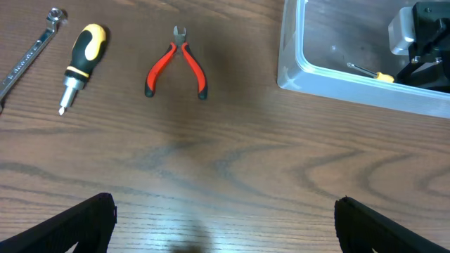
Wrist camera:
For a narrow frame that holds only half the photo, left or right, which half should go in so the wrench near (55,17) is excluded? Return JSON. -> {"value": "right"}
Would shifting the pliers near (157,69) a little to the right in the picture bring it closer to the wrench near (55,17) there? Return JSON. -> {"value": "no"}
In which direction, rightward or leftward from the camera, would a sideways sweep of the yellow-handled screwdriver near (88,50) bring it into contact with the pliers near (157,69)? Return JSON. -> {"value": "rightward"}
